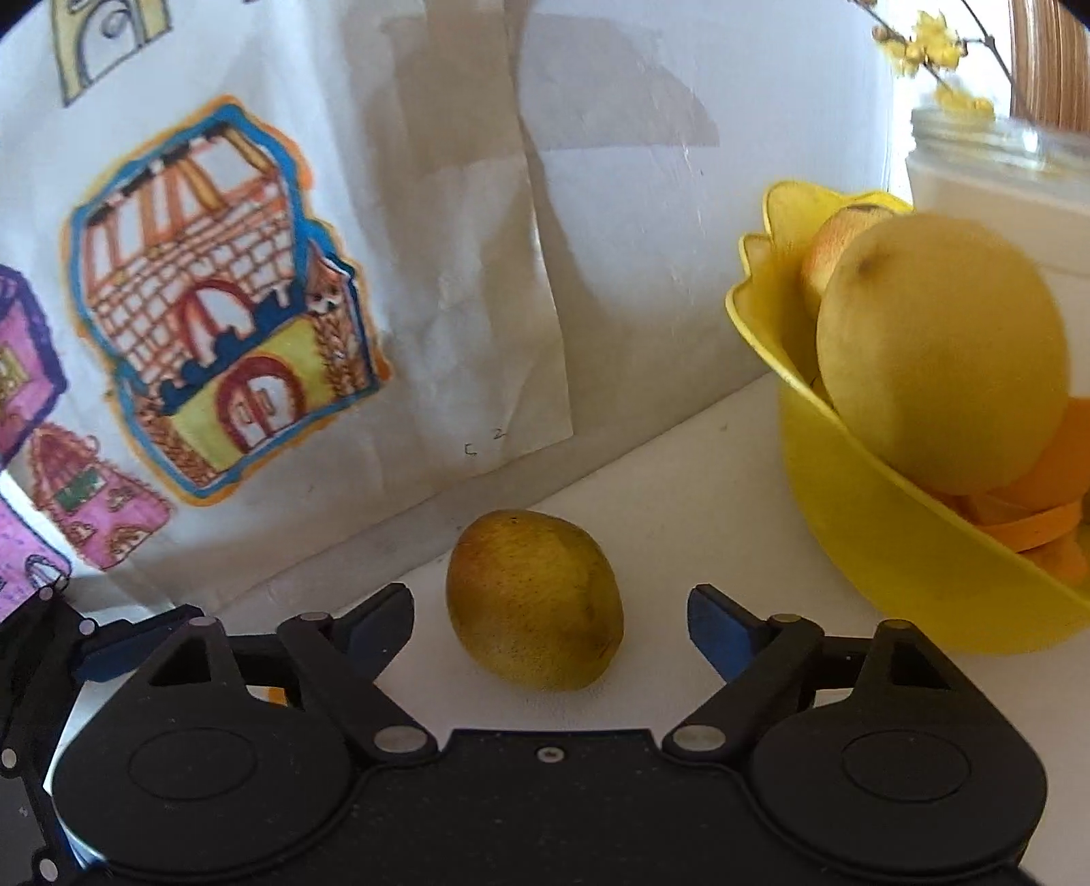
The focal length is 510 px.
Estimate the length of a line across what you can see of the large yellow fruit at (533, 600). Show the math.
Real span ≈ 5.1 cm
Endpoints: (447, 600), (620, 600)
Span in the image = 620 - 447 = 173 px
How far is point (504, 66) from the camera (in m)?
0.106
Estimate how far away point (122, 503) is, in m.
0.115
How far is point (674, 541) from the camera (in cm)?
19.1
